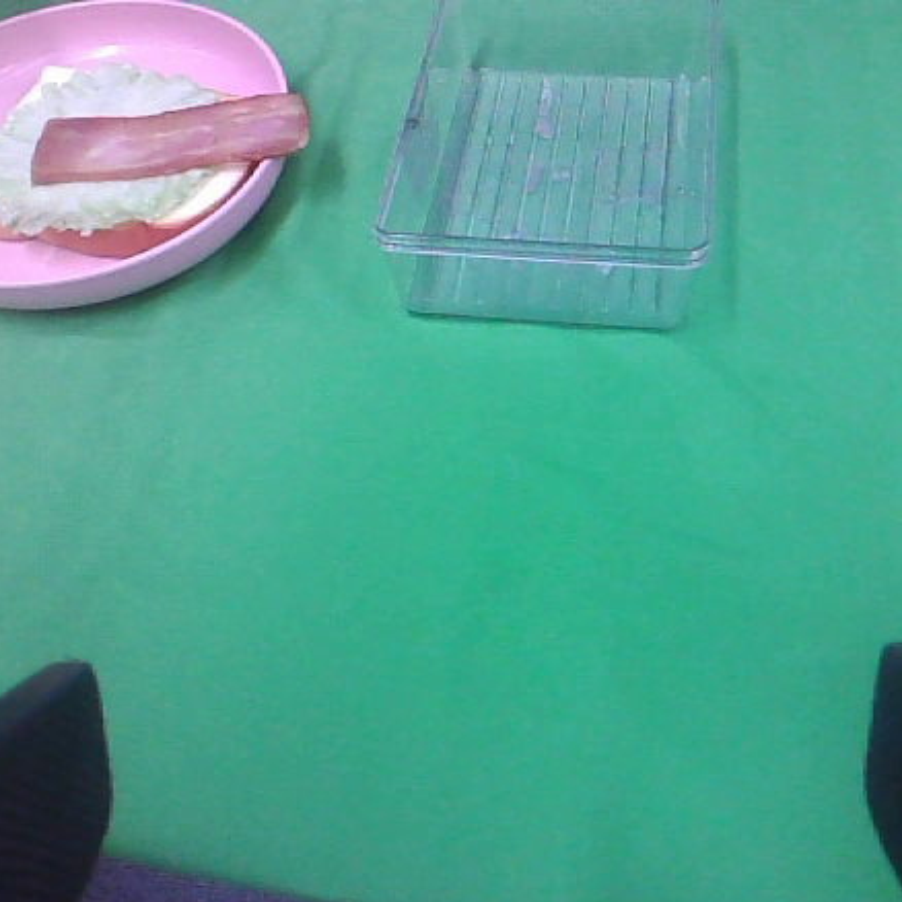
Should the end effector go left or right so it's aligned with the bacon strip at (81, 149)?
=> Left
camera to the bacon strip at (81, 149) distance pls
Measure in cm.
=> 43.7 cm
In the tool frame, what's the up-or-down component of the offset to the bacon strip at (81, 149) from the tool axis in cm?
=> 3.8 cm up
